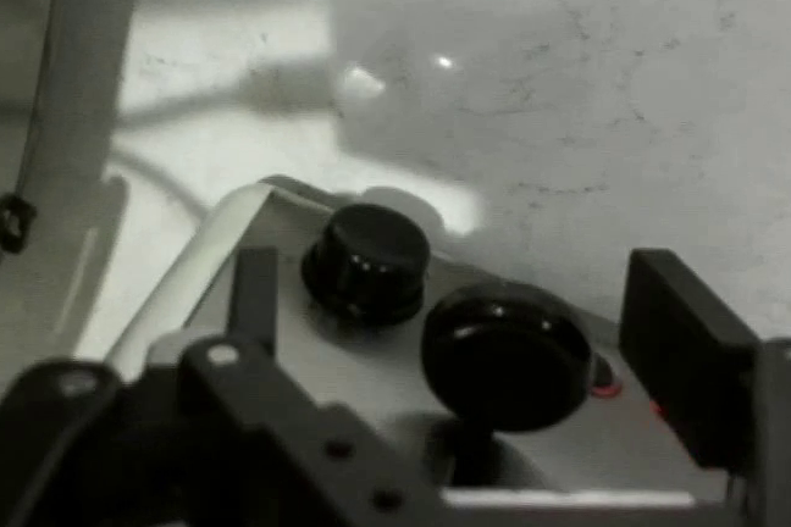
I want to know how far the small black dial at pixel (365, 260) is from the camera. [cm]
19.5
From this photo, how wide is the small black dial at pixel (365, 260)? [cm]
2.6
